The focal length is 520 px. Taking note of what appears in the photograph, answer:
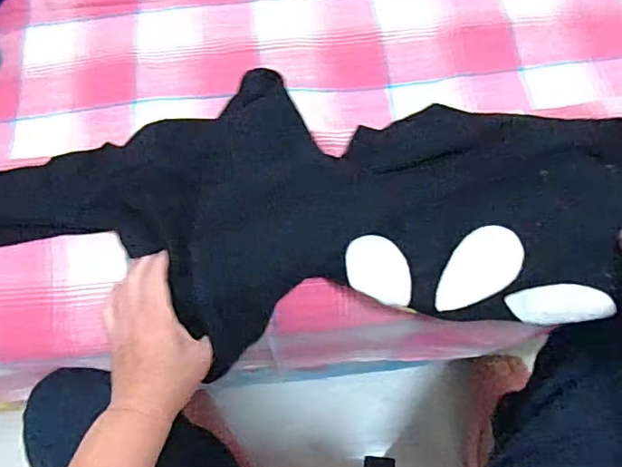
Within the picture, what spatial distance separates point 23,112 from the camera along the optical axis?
1.912 ft

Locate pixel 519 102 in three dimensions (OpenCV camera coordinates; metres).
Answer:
(0.226, -0.143, 0.581)

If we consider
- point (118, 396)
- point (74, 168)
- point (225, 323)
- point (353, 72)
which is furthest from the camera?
point (353, 72)

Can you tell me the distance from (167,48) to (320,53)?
0.594 ft

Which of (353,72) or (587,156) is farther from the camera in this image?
(353,72)

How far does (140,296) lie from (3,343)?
169 mm

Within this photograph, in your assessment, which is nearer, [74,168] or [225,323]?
[225,323]

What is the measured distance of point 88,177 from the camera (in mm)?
524

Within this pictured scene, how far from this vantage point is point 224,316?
47.3 centimetres

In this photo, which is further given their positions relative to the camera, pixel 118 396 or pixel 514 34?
pixel 514 34

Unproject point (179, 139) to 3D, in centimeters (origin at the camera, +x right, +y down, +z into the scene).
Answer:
(-12.9, -9.2, 50.6)

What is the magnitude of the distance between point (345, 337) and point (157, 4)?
45.9 cm

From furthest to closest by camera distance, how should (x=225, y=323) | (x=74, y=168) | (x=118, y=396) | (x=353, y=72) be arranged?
(x=353, y=72)
(x=74, y=168)
(x=225, y=323)
(x=118, y=396)

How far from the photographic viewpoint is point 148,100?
0.572 meters

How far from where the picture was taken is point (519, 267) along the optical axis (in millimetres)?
465

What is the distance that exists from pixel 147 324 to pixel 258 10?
401 mm

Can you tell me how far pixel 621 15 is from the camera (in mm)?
619

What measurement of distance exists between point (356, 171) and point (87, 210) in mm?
271

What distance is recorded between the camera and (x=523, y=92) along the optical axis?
58.1cm

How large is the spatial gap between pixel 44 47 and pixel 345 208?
41.6cm

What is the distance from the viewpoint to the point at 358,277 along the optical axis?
0.467 metres

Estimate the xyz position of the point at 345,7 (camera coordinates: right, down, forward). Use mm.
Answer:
(40, -266, 618)

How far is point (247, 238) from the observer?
48.7 cm
